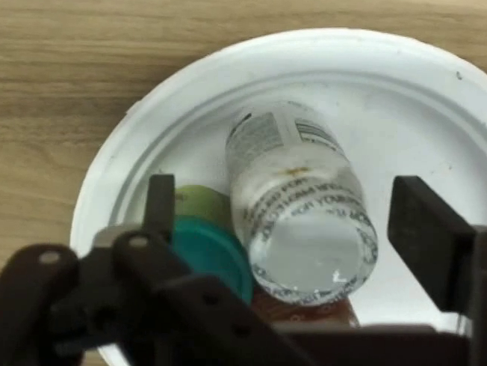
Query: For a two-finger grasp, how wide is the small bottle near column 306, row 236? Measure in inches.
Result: I'd estimate 1.7in.
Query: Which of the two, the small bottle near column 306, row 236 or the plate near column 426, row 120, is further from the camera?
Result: I think the plate.
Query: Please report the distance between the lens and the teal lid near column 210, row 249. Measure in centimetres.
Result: Maybe 19.9cm.
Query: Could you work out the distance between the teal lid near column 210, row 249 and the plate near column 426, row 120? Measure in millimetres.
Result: ~110mm
